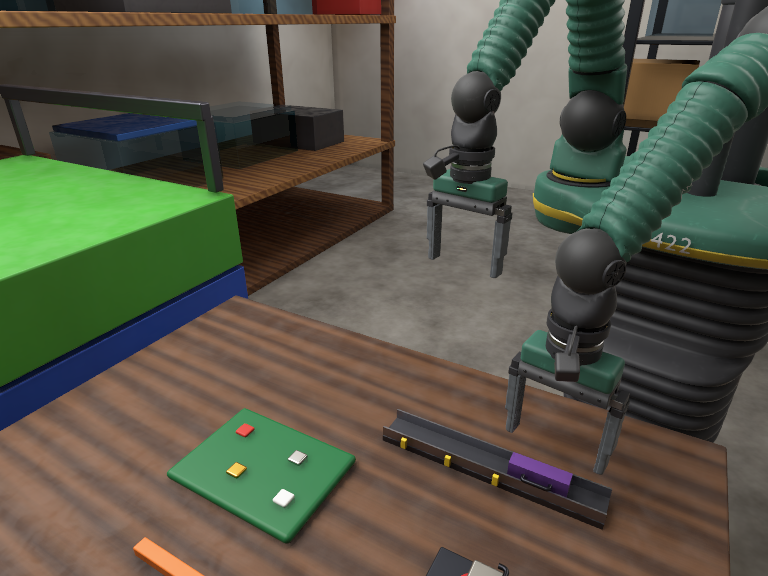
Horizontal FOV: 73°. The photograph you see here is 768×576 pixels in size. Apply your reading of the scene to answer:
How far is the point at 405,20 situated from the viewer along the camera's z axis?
4.359 metres

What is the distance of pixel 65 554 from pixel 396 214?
340.3 centimetres

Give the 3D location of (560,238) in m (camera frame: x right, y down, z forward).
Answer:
(1.177, -0.330, 3.433)

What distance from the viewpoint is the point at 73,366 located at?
39.46 inches

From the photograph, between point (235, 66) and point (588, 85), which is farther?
point (235, 66)

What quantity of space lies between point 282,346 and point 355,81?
4316 mm

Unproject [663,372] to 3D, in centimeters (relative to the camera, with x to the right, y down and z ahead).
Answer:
(49.7, 15.0, 91.5)

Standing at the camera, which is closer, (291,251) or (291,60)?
(291,251)

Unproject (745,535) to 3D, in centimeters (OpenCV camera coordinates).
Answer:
(101.9, 69.7, 145.1)

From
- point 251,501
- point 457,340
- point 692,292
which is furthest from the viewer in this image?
point 457,340

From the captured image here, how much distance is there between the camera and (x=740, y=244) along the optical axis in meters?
0.750

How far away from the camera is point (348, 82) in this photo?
4860mm

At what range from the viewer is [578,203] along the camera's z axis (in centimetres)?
90.9

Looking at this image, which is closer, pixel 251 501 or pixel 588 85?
pixel 251 501

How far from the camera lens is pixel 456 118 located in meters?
0.784

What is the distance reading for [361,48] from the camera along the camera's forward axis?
4657 millimetres

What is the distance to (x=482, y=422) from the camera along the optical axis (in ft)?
2.707

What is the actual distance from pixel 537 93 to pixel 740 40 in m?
3.850

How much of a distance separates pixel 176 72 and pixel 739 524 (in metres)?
3.754

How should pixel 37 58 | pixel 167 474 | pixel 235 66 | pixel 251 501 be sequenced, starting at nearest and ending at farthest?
pixel 251 501 < pixel 167 474 < pixel 37 58 < pixel 235 66

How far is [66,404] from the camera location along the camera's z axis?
86.9cm

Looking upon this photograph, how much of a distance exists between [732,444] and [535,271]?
1411mm

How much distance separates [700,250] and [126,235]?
3.389 ft
